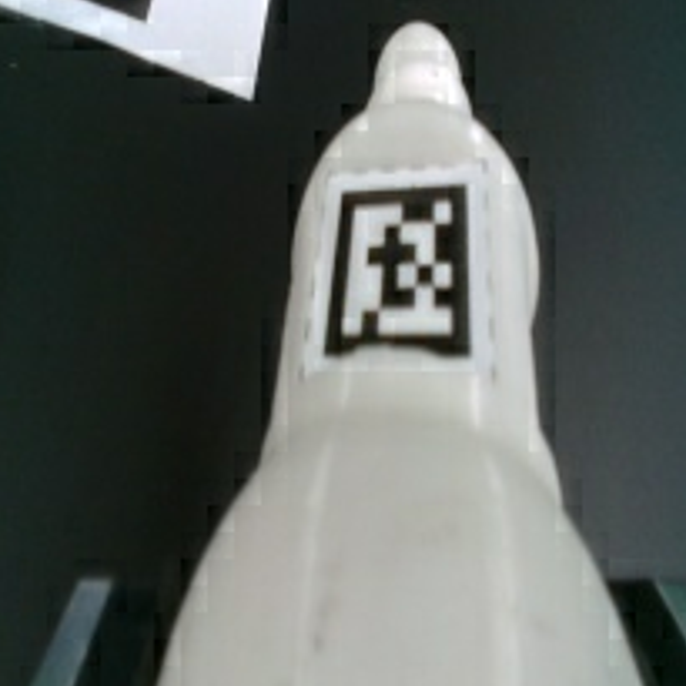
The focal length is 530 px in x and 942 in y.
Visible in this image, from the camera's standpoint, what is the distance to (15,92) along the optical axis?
0.222 meters

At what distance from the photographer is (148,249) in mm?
212

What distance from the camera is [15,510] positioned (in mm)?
182

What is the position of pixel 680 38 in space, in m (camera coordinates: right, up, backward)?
(0.183, 0.093, -0.284)

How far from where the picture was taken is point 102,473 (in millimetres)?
188

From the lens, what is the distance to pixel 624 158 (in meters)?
0.256

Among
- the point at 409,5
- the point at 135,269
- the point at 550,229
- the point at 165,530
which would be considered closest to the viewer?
the point at 165,530

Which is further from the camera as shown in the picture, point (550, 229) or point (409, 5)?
point (409, 5)

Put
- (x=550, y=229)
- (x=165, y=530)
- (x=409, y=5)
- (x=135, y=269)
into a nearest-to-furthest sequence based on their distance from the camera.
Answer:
(x=165, y=530)
(x=135, y=269)
(x=550, y=229)
(x=409, y=5)

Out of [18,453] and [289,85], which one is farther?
[289,85]

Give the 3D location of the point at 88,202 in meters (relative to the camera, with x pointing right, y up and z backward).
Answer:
(-0.102, 0.032, -0.214)

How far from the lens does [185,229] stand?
0.709 feet

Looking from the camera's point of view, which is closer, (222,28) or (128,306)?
(128,306)

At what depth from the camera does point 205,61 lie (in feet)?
0.781

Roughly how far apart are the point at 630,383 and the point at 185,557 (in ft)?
0.606

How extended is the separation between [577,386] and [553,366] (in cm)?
1.1

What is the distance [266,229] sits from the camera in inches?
8.69

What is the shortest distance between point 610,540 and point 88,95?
0.776 ft

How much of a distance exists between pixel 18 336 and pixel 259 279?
0.089m

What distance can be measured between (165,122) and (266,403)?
0.279 feet

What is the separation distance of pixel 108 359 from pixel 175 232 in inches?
1.52

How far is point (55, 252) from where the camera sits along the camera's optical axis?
20.7cm

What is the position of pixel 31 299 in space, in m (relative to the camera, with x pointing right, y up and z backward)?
(-0.117, 0.009, -0.201)
